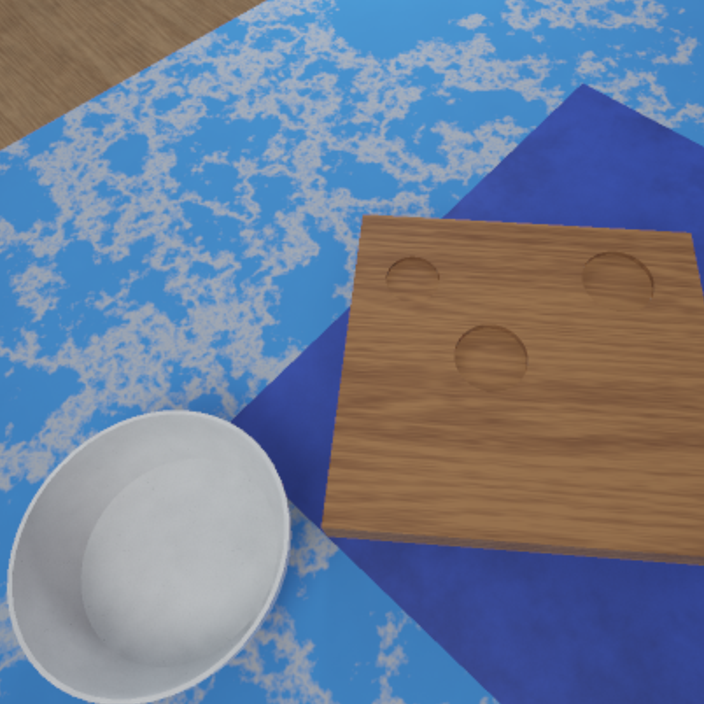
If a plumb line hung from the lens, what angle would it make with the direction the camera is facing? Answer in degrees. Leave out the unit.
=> 26
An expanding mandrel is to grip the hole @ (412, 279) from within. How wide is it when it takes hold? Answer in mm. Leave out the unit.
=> 33
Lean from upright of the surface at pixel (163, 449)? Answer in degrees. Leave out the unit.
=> 20
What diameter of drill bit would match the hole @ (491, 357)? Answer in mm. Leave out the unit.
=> 42
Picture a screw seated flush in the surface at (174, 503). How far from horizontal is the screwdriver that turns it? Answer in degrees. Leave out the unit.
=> 90
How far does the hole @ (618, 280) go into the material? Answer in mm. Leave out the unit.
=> 4
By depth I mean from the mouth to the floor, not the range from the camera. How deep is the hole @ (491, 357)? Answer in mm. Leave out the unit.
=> 5
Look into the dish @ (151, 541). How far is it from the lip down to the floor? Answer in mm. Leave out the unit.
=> 43
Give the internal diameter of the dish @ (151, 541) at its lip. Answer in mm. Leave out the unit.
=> 123
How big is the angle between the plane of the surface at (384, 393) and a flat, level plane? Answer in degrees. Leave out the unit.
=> 0
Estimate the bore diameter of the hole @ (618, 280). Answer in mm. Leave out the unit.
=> 43
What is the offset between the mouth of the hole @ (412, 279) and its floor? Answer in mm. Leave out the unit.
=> 3
